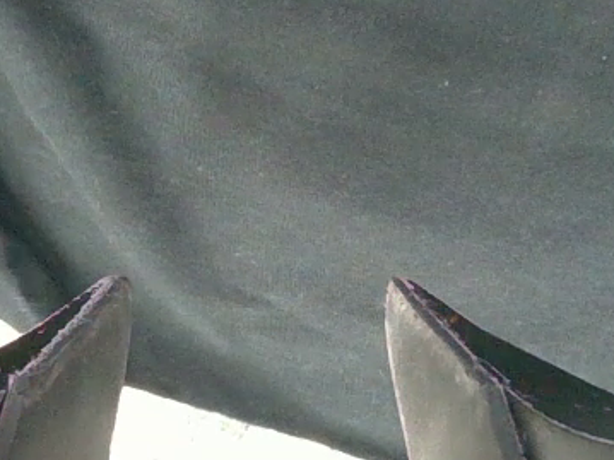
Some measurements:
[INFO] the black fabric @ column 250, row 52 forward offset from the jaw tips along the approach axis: 61 mm
